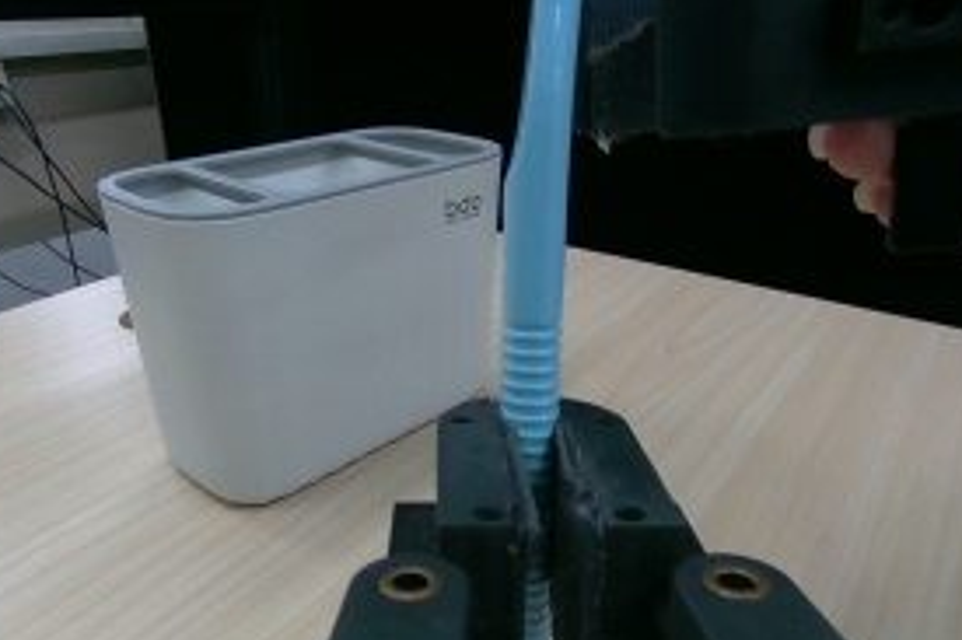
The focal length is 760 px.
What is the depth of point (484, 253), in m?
0.32
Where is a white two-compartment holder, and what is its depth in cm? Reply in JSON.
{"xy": [309, 246], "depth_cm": 25.1}
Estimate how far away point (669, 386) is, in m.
0.38
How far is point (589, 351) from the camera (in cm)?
41.1
